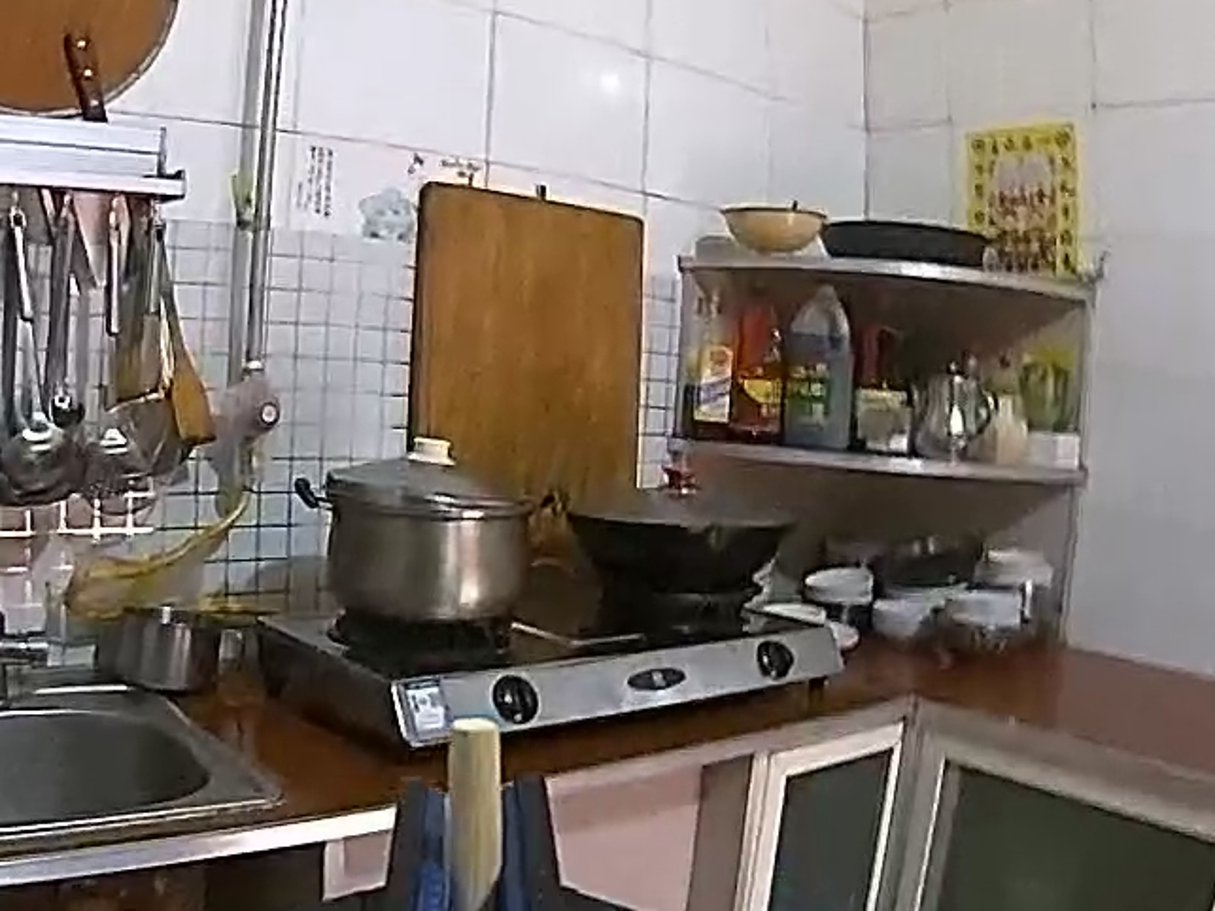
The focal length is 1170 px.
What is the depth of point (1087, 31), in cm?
177.1
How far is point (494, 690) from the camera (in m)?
1.221
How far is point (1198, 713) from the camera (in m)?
1.429
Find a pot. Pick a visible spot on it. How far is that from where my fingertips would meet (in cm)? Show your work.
Where the fingertips would meet: at (466, 831), depth: about 13.1 cm
Pot: at (431, 547), depth: about 129.4 cm
Ahead = object depth - fingertip depth = 129.4 - 13.1 = 116.3 cm
Right of the fingertips: about -4.0 cm
Down from the fingertips: about -1.3 cm
Straight-line distance = sqrt(ahead^2 + right^2 + down^2) = sqrt(116.3^2 + (-4.0)^2 + (-1.3)^2) = 116.4 cm
